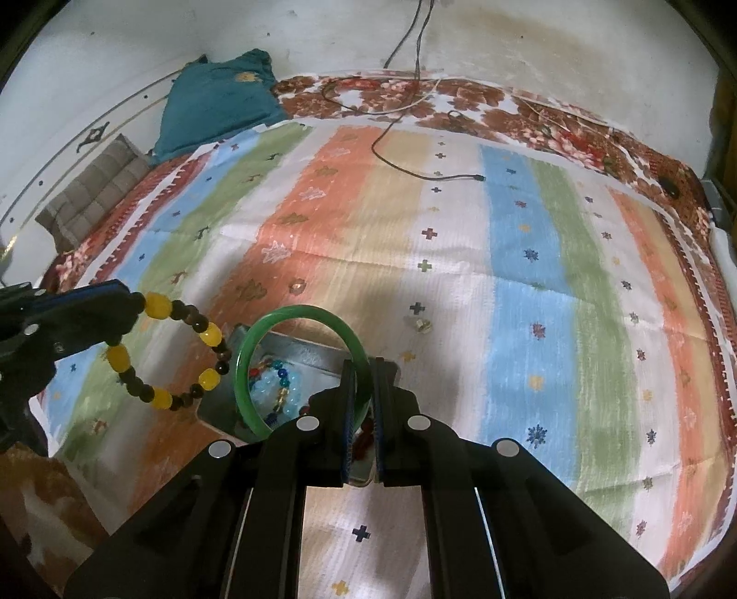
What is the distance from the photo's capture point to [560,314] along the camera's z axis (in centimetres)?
28.0

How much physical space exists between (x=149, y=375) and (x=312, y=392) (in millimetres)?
204

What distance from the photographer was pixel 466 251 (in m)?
0.34

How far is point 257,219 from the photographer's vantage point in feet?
1.28

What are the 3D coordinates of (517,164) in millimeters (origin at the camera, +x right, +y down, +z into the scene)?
(308, -281, 473)

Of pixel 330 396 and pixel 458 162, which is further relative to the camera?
pixel 458 162

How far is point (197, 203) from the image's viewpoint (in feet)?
1.45

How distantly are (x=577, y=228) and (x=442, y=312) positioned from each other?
0.31 metres

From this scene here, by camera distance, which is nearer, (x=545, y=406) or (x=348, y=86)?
(x=545, y=406)

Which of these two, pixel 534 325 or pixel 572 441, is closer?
pixel 572 441

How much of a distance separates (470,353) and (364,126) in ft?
1.82

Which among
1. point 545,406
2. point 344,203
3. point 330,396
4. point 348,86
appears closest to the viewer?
point 330,396

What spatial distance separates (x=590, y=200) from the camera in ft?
1.38

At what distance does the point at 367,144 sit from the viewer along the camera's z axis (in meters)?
0.51

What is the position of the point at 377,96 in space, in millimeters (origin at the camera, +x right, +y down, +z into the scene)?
(26, -584, 652)

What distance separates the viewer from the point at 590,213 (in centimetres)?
39.7

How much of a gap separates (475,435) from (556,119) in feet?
2.83

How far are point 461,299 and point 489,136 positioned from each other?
1.636 ft

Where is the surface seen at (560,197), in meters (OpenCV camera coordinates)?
(0.363, -0.196, 0.417)

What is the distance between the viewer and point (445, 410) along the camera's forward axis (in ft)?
0.77

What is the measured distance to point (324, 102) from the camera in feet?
2.21

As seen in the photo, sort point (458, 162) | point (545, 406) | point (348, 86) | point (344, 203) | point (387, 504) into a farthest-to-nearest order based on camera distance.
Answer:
1. point (348, 86)
2. point (458, 162)
3. point (344, 203)
4. point (545, 406)
5. point (387, 504)

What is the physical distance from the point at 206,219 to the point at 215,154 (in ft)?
0.87
